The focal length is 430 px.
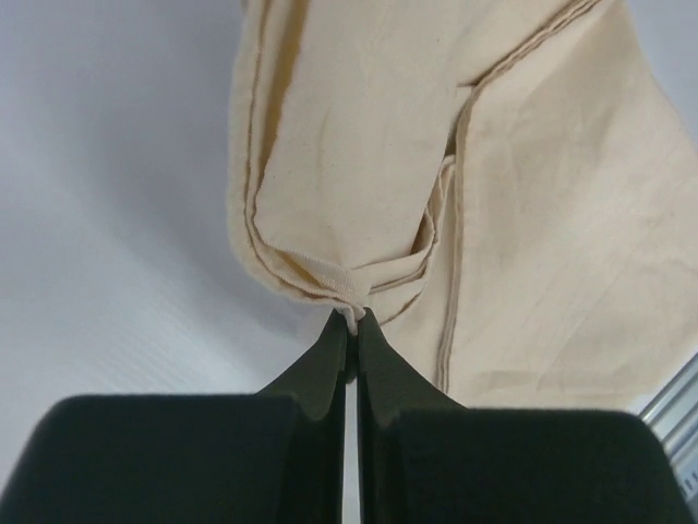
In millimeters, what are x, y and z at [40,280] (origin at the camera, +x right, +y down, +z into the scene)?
(-185, 9, 246)

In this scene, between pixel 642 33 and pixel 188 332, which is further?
pixel 642 33

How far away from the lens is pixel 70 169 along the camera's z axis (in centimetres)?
24.1

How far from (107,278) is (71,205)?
0.153 ft

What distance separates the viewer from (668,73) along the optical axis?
34.9 cm

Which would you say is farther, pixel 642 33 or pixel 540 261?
pixel 642 33

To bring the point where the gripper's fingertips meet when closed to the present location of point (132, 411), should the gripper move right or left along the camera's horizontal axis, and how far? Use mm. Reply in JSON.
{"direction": "left", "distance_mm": 17}

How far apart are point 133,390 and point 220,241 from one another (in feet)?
0.36

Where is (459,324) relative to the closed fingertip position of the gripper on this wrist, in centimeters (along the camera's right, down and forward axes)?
(7.2, 2.1, 14.5)

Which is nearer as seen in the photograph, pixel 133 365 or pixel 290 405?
pixel 290 405

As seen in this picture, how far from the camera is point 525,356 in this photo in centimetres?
32.0

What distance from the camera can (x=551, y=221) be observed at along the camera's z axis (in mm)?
285

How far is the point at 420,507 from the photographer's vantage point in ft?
0.10

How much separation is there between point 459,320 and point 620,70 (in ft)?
0.66

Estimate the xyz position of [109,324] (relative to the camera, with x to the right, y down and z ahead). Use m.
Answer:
(-0.152, 0.037, 0.261)

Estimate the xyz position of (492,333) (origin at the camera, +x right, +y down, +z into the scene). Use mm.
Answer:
(98, 49, 306)

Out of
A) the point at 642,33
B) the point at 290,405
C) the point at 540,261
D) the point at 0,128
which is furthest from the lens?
the point at 642,33

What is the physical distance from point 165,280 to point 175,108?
0.341 ft

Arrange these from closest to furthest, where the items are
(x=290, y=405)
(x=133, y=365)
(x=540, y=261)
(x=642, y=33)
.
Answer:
1. (x=290, y=405)
2. (x=133, y=365)
3. (x=540, y=261)
4. (x=642, y=33)

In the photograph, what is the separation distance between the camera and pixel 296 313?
29.3 centimetres

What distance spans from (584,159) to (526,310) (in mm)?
110

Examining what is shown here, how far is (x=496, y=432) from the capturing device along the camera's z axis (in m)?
0.03

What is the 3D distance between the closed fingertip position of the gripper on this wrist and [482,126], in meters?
0.17

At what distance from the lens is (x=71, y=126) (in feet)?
0.78

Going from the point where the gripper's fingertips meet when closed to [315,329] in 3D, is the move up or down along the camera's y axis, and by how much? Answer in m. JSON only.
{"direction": "down", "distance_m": 0.024}

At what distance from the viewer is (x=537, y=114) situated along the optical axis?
27.4cm

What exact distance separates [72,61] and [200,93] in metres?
0.07
